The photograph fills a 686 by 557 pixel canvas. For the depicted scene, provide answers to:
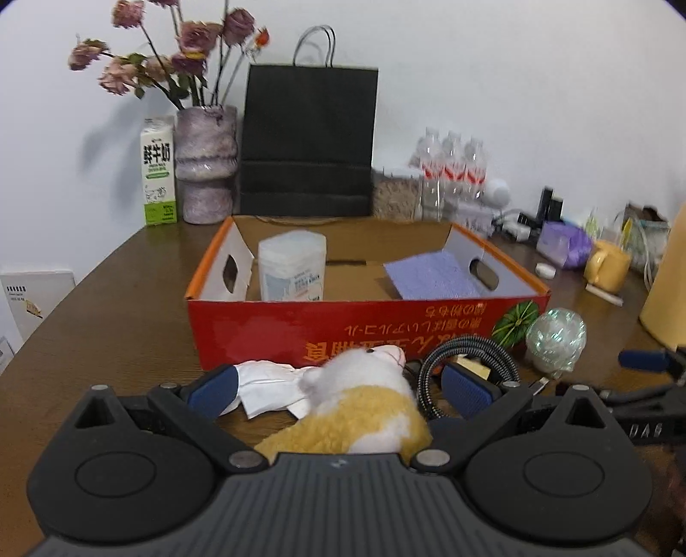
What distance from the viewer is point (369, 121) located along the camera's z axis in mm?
552

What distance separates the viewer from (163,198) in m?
0.580

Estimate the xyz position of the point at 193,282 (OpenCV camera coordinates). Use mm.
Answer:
(-114, -3, 231)

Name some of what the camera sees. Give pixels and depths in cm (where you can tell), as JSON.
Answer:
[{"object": "plush toy", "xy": [360, 403]}, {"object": "red box", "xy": [300, 326], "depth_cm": 23.0}]

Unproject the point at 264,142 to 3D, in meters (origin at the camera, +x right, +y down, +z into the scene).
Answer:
(-0.145, -0.274, 0.553)

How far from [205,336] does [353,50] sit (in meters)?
0.673

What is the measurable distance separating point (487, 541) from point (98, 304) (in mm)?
430

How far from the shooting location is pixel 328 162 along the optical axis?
1.922ft

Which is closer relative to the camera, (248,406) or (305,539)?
(305,539)

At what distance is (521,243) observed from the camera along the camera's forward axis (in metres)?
0.670

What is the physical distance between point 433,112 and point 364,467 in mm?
779

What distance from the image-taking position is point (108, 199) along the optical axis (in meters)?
0.637

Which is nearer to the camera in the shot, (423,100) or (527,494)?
(527,494)

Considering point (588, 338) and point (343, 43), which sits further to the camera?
point (343, 43)

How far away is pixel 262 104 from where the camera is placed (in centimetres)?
52.1

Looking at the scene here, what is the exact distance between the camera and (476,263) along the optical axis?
15.70 inches

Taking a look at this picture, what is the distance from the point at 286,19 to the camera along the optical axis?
1.691 ft

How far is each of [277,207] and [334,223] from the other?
21.9cm
